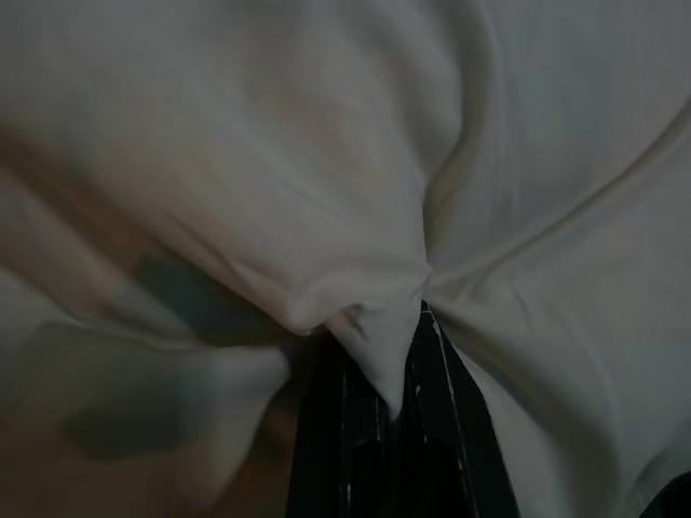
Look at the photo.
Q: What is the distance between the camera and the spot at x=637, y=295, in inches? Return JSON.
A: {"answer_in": 4.3}
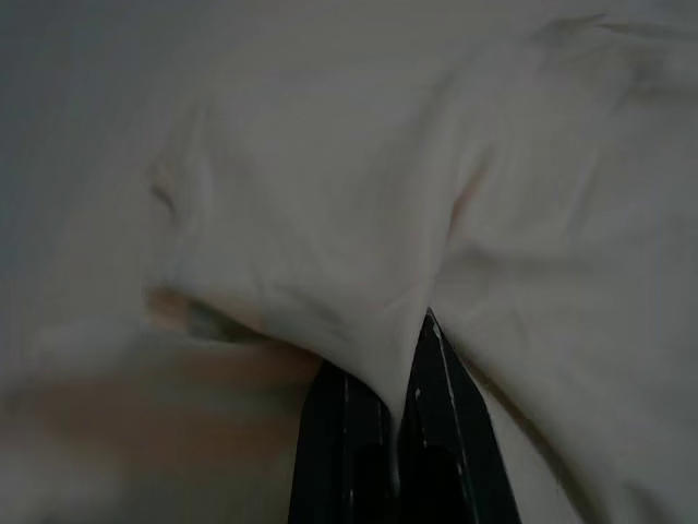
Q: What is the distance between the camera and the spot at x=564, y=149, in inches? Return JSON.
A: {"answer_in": 5.3}
